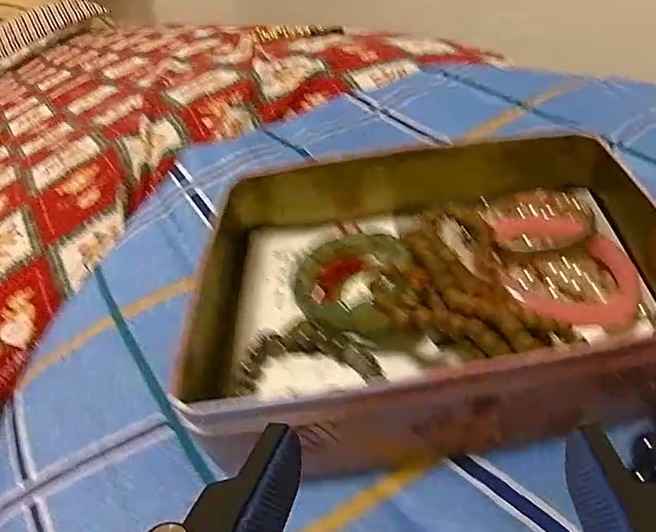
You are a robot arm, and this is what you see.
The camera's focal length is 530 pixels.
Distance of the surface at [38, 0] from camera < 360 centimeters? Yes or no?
yes
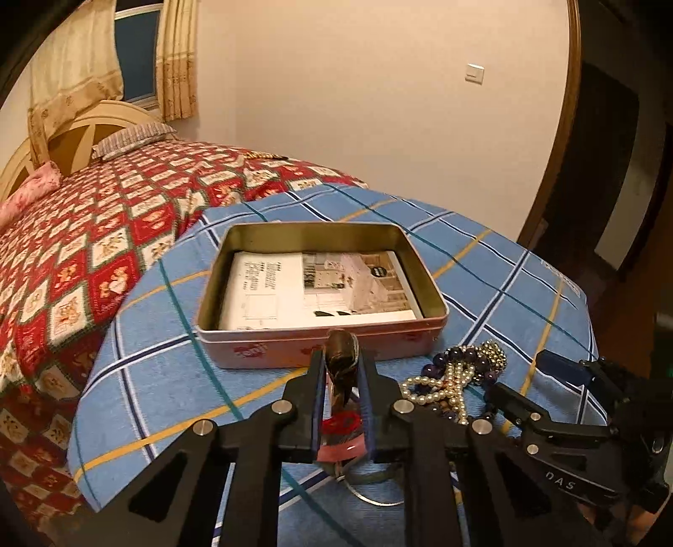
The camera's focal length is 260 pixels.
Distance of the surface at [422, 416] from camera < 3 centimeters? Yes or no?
no
